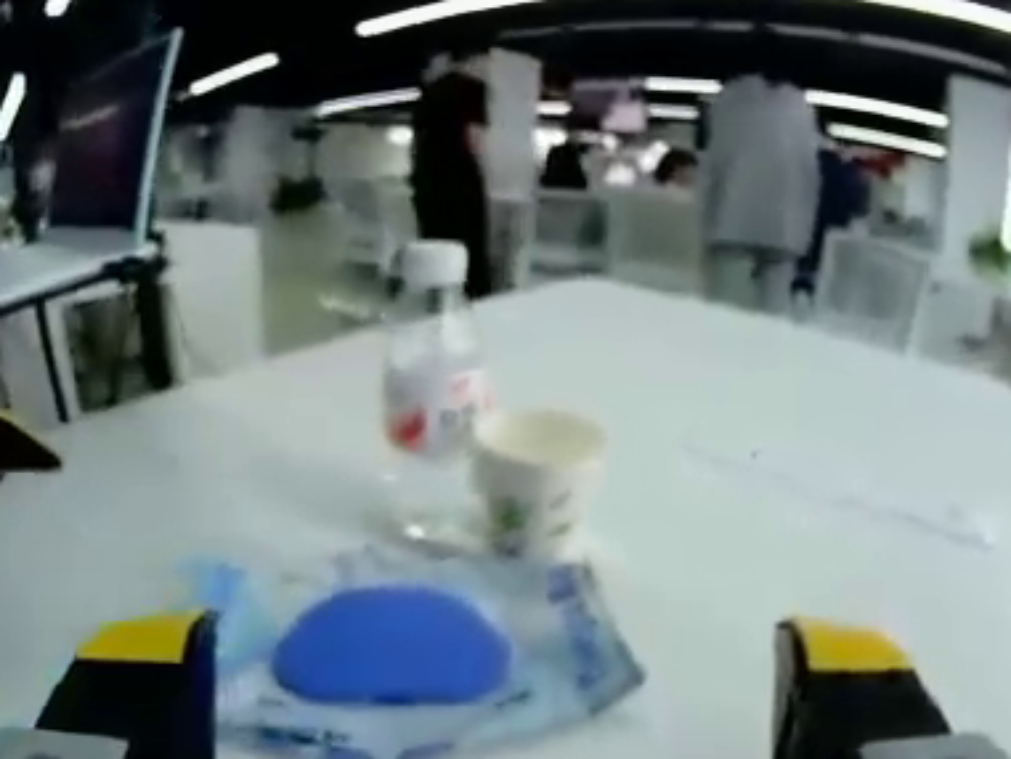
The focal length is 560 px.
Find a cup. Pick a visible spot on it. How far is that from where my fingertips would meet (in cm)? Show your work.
Where the fingertips would meet: pixel (532, 606), depth ≈ 12.8 cm
Cup: pixel (532, 457), depth ≈ 28.5 cm
Forward = object depth - fingertip depth = 28.5 - 12.8 = 15.7 cm
Right of the fingertips ≈ 1.2 cm
Down from the fingertips ≈ -1.4 cm
Total distance = sqrt(forward^2 + right^2 + down^2) = sqrt(15.7^2 + 1.2^2 + (-1.4)^2) = 15.8 cm
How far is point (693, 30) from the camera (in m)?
4.21
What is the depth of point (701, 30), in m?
4.18
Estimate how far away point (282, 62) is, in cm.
442.9
